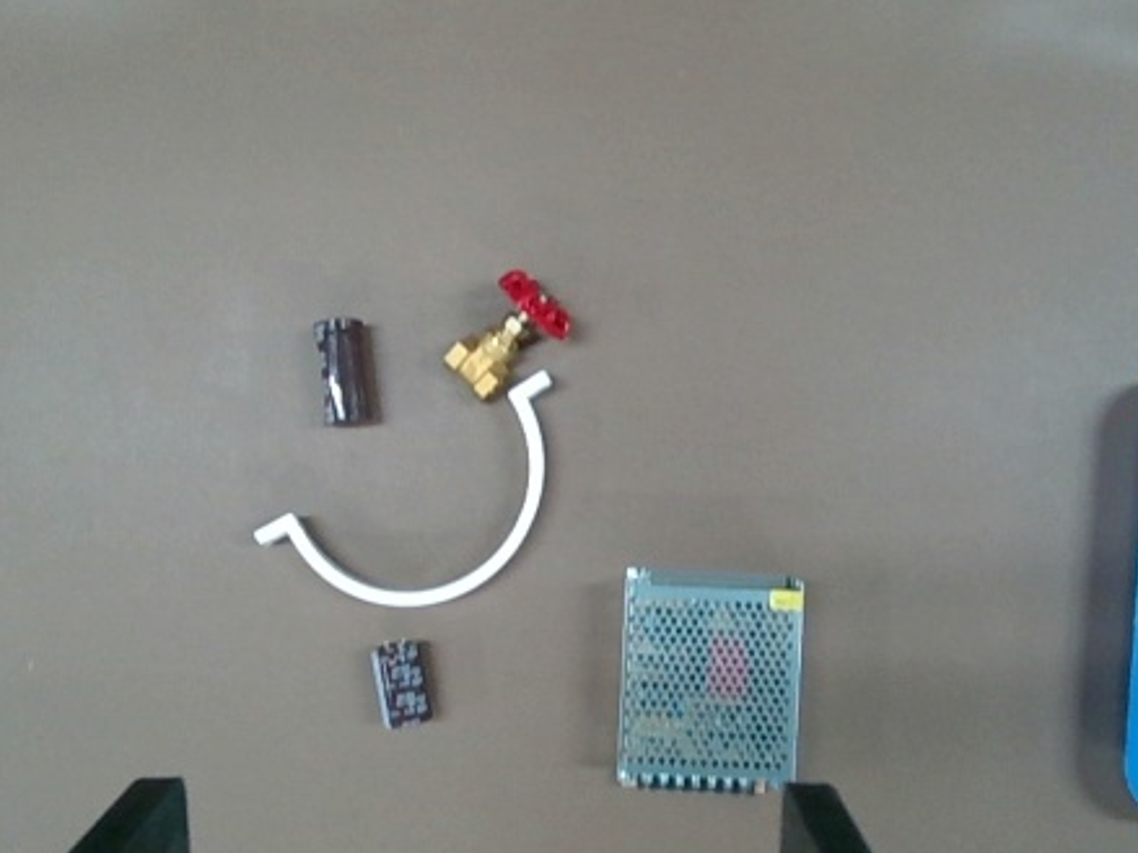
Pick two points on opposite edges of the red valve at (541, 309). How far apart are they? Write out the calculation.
Actual size ≈ 5.0 cm
Endpoints: (506, 274), (566, 334)
Apparent size = √((566 - 506)² + (334 - 274)²) = 85 px
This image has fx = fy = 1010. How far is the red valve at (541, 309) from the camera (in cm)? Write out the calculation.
Distance = focal length × actual size / apparent size = 1010 × 5.0 / 85 = 59.4 cm
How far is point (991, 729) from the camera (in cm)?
60.5
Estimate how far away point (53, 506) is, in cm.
61.9
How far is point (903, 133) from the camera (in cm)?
61.6
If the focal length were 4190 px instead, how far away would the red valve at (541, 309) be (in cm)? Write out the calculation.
Distance = focal length × actual size / apparent size = 4190 × 5.0 / 85 = 246.5 cm
